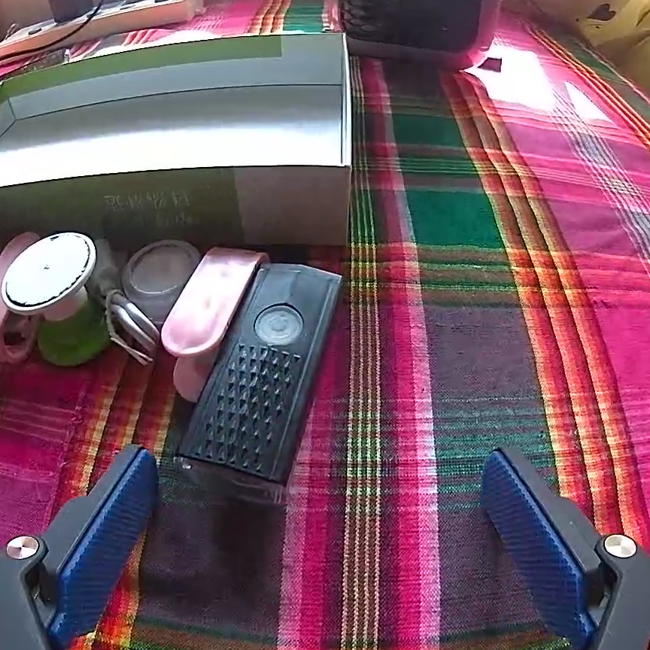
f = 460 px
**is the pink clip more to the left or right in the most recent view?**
Left

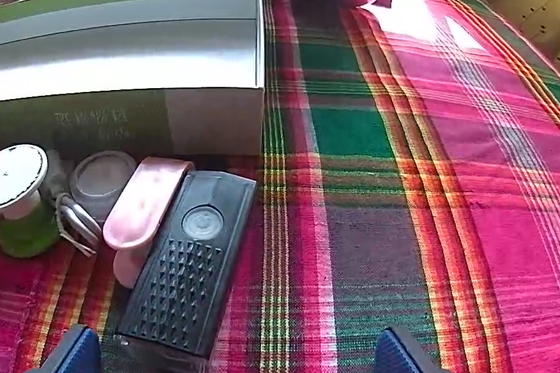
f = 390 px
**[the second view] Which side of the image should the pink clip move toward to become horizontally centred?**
Right

